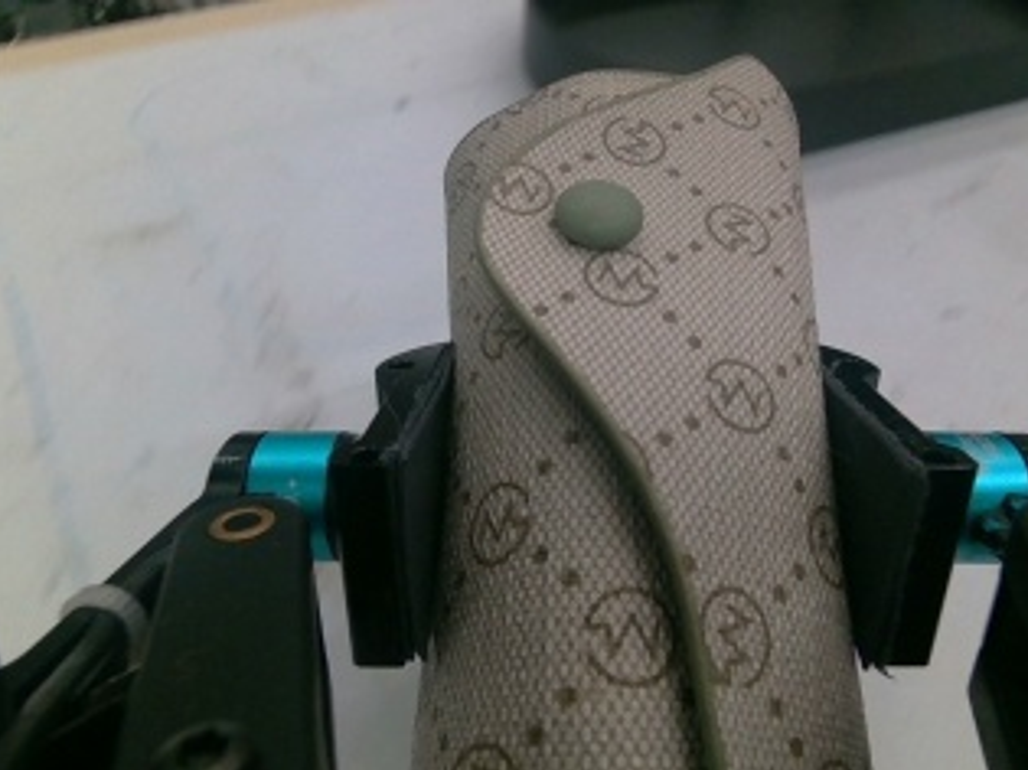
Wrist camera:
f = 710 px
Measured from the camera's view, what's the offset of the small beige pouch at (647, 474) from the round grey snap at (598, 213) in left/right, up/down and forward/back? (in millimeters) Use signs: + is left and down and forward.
(-5, +32, -13)
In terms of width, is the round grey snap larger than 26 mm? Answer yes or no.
No
